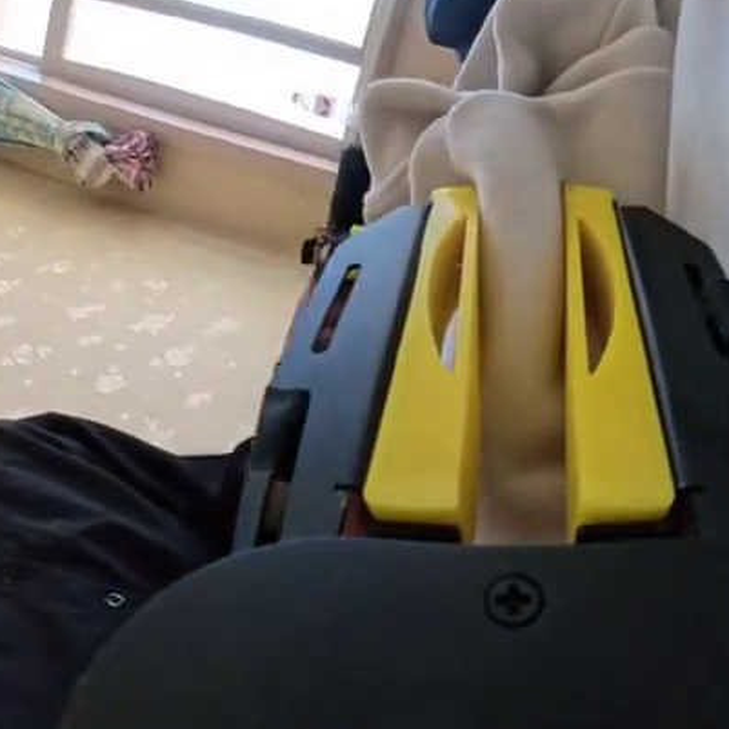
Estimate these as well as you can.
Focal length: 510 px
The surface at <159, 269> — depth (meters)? 1.422
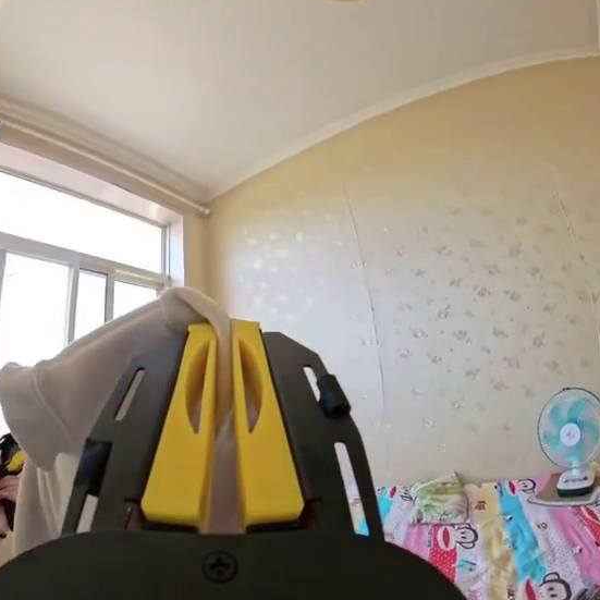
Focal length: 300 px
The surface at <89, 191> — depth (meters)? 1.803
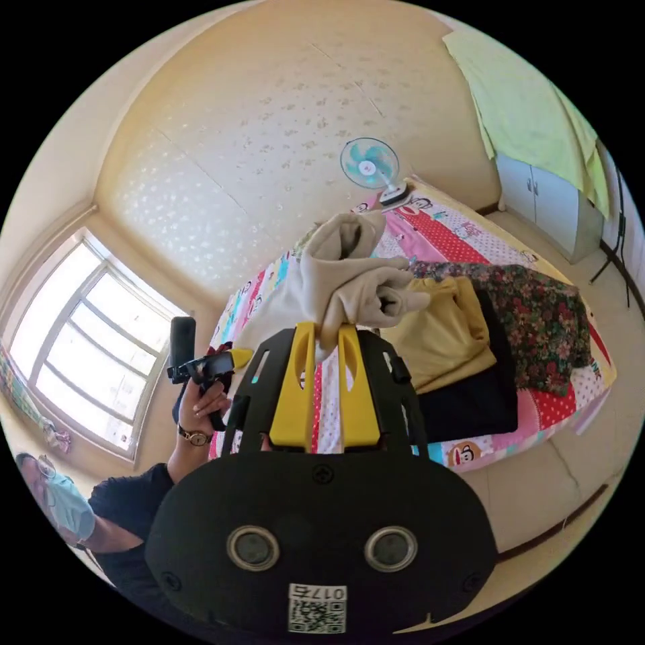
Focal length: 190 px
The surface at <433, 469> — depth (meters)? 0.042
